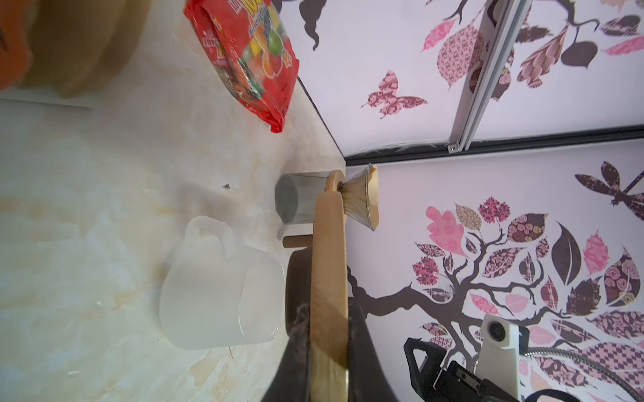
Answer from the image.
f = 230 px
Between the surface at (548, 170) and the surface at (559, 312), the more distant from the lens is the surface at (548, 170).
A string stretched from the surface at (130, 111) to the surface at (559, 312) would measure 982 millimeters.
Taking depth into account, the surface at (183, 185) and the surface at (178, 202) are 18 millimeters apart.
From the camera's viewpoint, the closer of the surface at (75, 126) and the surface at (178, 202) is the surface at (75, 126).
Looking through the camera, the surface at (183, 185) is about 235 millimeters away.
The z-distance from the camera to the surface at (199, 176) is 253 millimeters.
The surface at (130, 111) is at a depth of 192 millimeters.
